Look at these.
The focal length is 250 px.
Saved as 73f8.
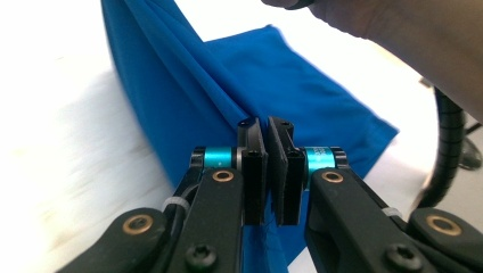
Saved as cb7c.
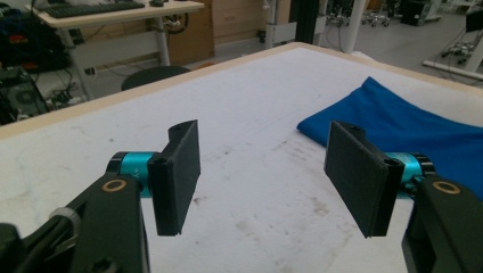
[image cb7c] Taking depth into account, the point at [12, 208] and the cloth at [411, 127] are 0.461 m apart.
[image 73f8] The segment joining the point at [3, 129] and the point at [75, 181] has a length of 0.064 m.
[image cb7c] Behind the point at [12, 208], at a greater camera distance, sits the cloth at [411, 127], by 0.104 m.
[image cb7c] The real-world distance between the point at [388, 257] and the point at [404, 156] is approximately 0.154 m.
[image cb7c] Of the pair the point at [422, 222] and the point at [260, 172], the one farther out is the point at [260, 172].
